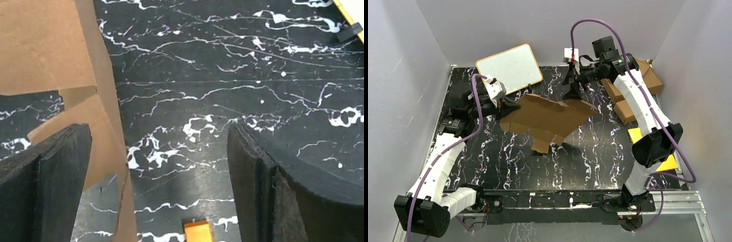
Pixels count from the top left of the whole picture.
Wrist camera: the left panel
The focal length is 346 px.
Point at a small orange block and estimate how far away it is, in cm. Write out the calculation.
Position in the image: (199, 236)
Edges: (187, 240), (212, 234)
Size in pixels = √((212 - 187)² + (240 - 234)²) = 26 px
Physical size ≈ 2.9 cm
Distance from the camera = focal length × physical size / size in pixels = 346 × 2.9 / 26 = 38.6 cm
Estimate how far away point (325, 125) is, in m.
0.445
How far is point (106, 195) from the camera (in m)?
0.421
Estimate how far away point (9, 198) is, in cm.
8.1
